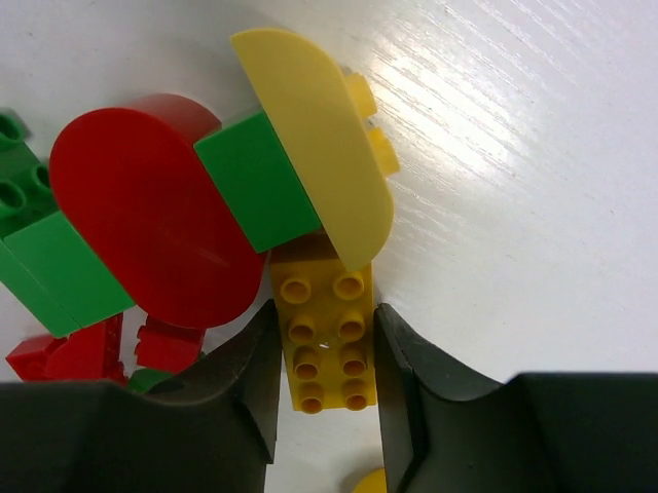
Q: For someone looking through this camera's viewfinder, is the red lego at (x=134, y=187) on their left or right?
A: left
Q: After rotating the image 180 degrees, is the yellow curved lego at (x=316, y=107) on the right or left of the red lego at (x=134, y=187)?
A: left
